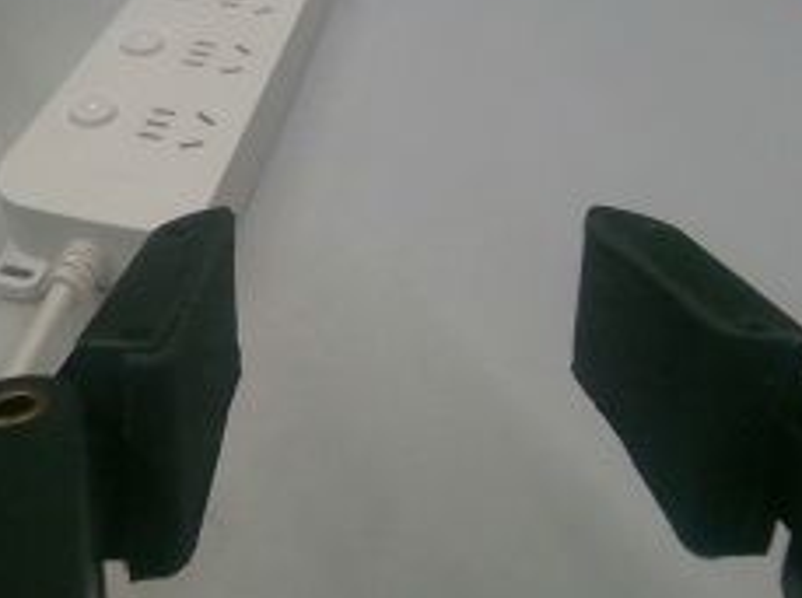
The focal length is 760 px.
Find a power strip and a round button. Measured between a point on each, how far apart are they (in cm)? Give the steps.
Power strip: pixel (141, 152), depth ≈ 24.1 cm
Round button: pixel (96, 110), depth ≈ 25.1 cm
Offset across the image ≈ 2.3 cm
Depth offset = 25.1 − 24.1 = 1.0 cm
Distance = √(offset across the image² + depth offset²) = √(2.3² + 1.0²) = 2.5 cm
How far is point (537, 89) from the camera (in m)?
0.331
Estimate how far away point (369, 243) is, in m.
0.262
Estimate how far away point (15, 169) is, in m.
0.232
